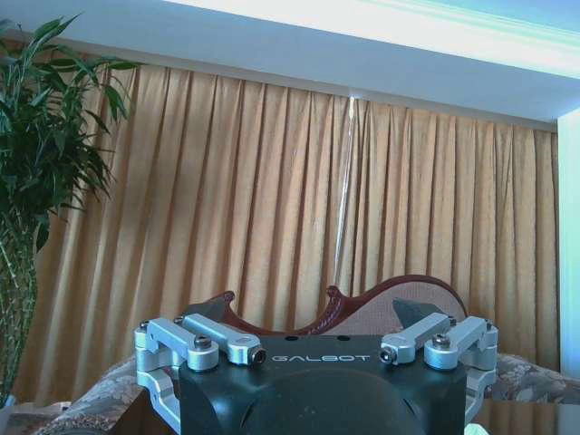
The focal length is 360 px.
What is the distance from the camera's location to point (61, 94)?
1.86 m

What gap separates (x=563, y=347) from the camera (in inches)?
87.82

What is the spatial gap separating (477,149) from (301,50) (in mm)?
1675

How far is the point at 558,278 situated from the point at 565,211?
2.254ft

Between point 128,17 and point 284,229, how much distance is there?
4.963 feet

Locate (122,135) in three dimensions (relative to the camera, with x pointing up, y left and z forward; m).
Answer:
(0.581, 1.126, 2.381)

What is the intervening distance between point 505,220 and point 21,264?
313.4 cm

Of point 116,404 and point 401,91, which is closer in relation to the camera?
point 116,404

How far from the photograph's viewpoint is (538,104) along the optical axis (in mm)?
2325

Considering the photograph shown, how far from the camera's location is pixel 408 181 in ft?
8.83

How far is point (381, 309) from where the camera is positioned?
1921 millimetres

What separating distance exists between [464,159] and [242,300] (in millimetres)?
1993

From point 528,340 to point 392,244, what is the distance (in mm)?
1254

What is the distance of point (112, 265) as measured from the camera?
228.2cm

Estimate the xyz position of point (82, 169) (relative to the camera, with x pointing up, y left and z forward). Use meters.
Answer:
(0.261, 1.042, 1.771)

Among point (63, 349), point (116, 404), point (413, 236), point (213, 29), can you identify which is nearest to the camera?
point (116, 404)

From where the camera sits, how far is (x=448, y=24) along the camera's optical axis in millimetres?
1885

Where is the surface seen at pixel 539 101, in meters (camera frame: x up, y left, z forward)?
(0.775, -1.599, 2.283)

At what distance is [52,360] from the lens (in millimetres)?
2145

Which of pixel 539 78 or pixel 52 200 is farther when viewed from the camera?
pixel 539 78

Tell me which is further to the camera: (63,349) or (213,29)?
(63,349)

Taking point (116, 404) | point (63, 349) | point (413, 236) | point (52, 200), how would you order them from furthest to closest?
point (413, 236) > point (63, 349) > point (52, 200) > point (116, 404)

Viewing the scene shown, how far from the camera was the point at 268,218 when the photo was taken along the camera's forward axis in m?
2.45
